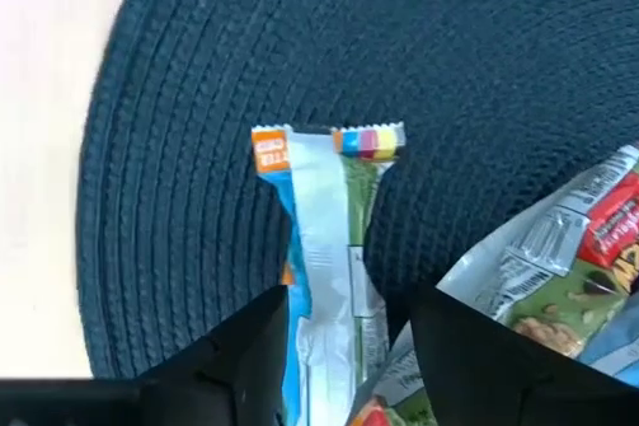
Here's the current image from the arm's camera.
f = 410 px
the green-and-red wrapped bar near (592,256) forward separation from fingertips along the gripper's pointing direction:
9 millimetres
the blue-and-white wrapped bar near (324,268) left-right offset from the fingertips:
left: 8 millimetres
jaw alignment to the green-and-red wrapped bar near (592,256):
right: 67 millimetres and up: 10 millimetres
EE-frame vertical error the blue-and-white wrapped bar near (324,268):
up: 9 millimetres
